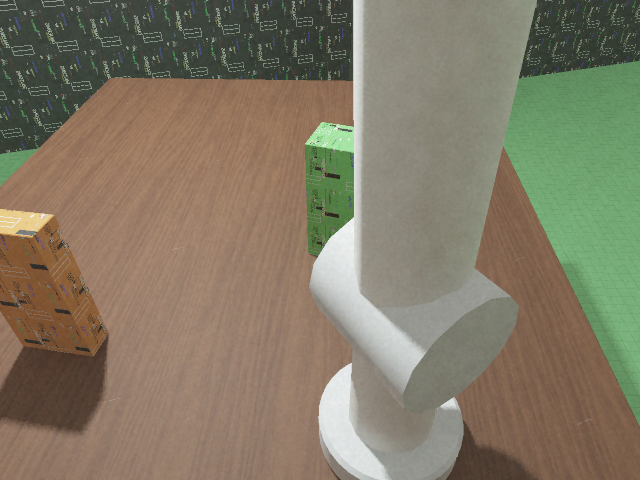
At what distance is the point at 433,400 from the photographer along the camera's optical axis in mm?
330

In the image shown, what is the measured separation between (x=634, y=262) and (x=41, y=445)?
2248mm

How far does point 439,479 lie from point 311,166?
1.172ft

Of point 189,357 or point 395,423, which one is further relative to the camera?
point 189,357

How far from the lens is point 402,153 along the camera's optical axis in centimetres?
22.8

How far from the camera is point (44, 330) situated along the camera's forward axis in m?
0.523

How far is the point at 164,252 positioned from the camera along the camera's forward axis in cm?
67.8

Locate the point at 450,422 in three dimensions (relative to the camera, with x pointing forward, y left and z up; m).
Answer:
(0.440, -0.120, -0.168)

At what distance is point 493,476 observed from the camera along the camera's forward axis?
1.432ft

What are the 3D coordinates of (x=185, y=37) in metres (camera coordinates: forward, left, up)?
(2.702, 0.761, 1.146)

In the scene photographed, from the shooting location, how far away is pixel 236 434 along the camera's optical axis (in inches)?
18.48

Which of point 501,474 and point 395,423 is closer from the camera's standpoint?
point 395,423

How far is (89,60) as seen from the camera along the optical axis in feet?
8.614

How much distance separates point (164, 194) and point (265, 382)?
408 millimetres

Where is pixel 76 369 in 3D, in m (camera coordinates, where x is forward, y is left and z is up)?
(0.529, 0.270, -0.143)

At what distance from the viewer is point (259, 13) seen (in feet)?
9.003

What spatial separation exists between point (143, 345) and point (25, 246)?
0.579 feet

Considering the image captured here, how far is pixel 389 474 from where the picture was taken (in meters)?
0.404

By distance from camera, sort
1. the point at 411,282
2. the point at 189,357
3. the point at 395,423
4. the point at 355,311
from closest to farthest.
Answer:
1. the point at 411,282
2. the point at 355,311
3. the point at 395,423
4. the point at 189,357

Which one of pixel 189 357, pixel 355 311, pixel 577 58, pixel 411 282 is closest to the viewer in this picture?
pixel 411 282

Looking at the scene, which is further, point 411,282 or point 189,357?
point 189,357

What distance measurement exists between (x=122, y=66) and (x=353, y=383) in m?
2.790

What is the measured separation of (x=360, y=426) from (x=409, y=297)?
0.596 feet
